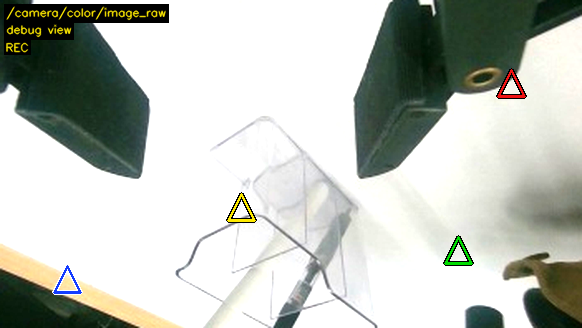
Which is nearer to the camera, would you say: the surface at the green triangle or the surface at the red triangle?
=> Looks like the surface at the red triangle.
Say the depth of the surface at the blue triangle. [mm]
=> About 441 mm.
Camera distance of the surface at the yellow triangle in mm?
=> Estimated at 188 mm.
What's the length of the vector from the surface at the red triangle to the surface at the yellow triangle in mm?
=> Just about 180 mm.
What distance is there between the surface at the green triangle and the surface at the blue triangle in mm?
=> I get 455 mm.
